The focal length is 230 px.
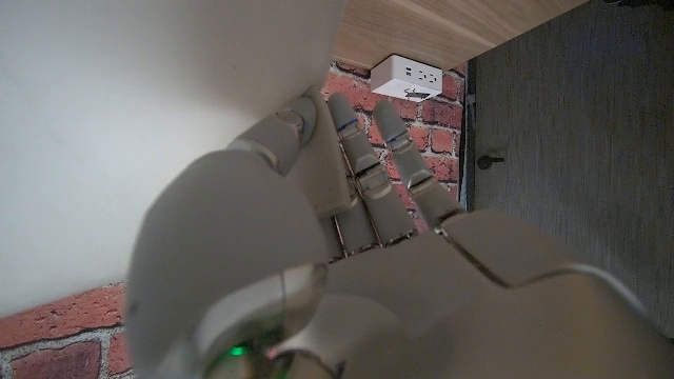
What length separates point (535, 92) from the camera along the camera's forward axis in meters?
1.26

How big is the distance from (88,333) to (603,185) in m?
1.71

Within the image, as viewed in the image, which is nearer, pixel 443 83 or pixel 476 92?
pixel 443 83

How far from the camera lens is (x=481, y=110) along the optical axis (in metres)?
1.54

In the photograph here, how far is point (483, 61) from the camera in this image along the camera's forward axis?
5.014ft

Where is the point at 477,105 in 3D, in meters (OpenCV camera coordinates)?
(0.978, -0.555, 1.568)

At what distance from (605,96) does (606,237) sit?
0.57 meters

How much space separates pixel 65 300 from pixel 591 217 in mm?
1720

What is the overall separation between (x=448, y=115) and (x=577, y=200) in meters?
1.01

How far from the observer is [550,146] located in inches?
47.44

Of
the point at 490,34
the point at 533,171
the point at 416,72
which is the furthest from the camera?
the point at 533,171

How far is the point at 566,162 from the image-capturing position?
114.9cm

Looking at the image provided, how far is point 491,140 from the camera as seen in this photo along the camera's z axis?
4.884ft

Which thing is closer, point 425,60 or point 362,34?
point 362,34

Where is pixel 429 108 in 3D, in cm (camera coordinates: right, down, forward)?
(25.0, -20.5, 60.0)

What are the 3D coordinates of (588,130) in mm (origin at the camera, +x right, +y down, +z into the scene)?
(1183, -280, 1080)

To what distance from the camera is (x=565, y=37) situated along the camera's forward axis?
1153 mm

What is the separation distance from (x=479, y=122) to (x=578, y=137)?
1.719ft

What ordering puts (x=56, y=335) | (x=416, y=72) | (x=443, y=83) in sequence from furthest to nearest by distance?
(x=443, y=83), (x=416, y=72), (x=56, y=335)

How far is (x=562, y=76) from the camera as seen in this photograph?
3.808ft

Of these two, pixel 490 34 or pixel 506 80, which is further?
pixel 506 80

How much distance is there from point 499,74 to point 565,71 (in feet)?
1.08

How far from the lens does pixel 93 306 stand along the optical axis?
0.32 meters
